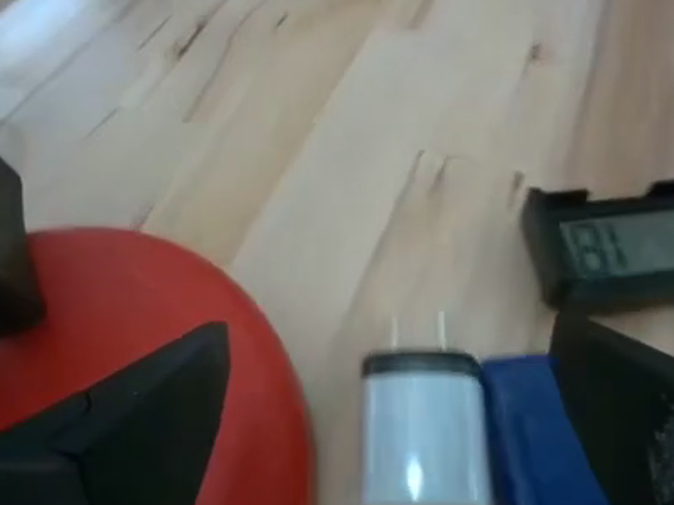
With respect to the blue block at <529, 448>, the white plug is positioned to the left in the frame.
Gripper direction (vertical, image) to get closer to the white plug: down.
